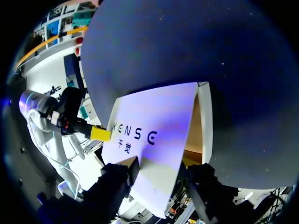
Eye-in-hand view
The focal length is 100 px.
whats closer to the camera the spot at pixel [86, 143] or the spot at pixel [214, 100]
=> spot at pixel [214, 100]
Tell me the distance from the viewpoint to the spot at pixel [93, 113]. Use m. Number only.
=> 2.33
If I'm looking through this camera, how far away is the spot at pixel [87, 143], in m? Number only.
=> 1.57
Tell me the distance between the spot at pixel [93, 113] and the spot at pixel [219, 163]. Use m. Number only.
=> 2.88
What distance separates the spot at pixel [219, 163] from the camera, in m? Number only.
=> 0.16
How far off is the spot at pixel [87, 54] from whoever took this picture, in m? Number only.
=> 0.33
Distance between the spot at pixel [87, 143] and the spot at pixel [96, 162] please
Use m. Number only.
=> 1.66
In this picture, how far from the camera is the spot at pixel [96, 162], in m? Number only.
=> 2.70
